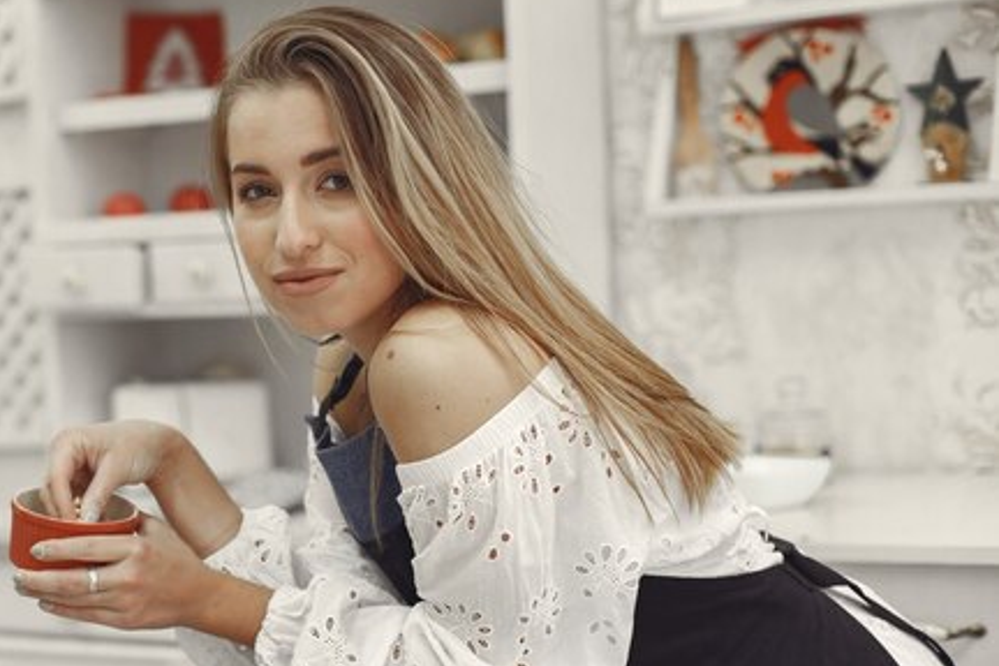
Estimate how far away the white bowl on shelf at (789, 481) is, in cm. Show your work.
Edge pixels: (734, 473), (831, 475)
Real size ≈ 16.4 cm
Size in the image = √((831 - 734)² + (475 - 473)²) = 97 px
Focal length ≈ 1740 px
Distance = focal length × real size / size in the image = 1740 × 16.4 / 97 = 294.2 cm
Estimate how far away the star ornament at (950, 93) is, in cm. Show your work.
Edge pixels: (943, 48), (968, 128)
Real size ≈ 15.1 cm
Size in the image = √((968 - 943)² + (128 - 48)²) = 84 px
Distance = focal length × real size / size in the image = 1740 × 15.1 / 84 = 312.8 cm
